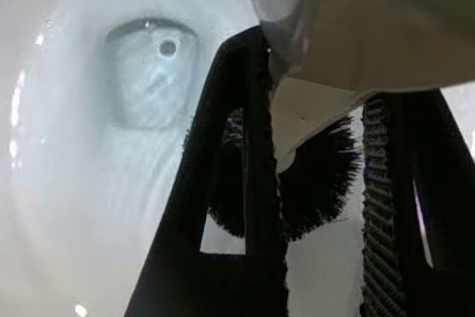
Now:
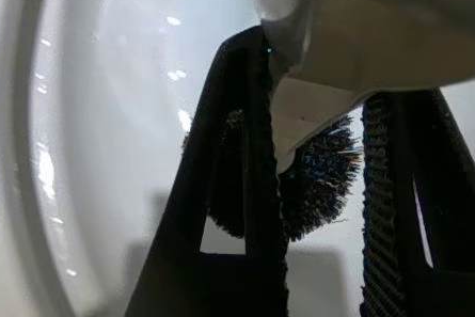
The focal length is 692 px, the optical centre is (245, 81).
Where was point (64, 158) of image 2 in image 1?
out of view
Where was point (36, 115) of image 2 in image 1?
out of view
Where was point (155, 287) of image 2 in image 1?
on the gripper
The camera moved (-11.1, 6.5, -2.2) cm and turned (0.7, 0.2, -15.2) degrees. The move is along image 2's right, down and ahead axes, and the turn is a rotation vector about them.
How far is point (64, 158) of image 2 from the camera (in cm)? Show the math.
Match in image 1: out of view, so can't triangulate
Estimated depth ≈ 37.5 cm
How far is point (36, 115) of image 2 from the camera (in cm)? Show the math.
Match in image 1: out of view, so can't triangulate
Estimated depth ≈ 36.7 cm
